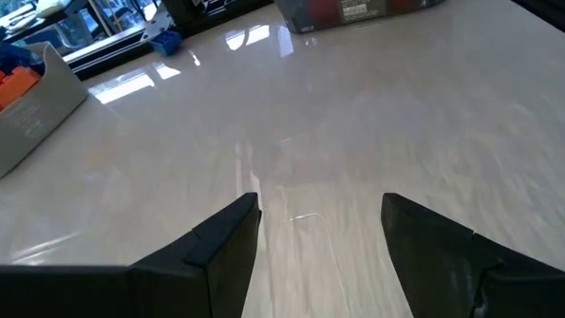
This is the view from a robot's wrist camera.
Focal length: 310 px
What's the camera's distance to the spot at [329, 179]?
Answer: around 8.5 in
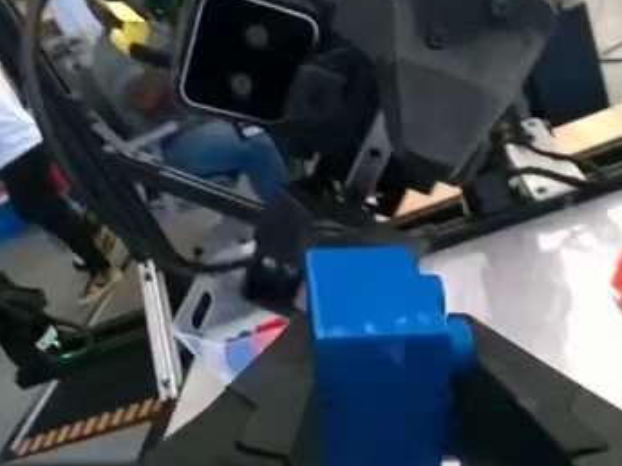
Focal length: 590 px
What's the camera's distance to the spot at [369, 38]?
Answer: around 6.5 in
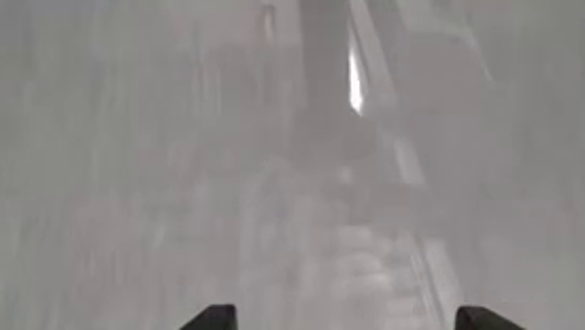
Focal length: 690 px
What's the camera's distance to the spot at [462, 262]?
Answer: around 9.6 in
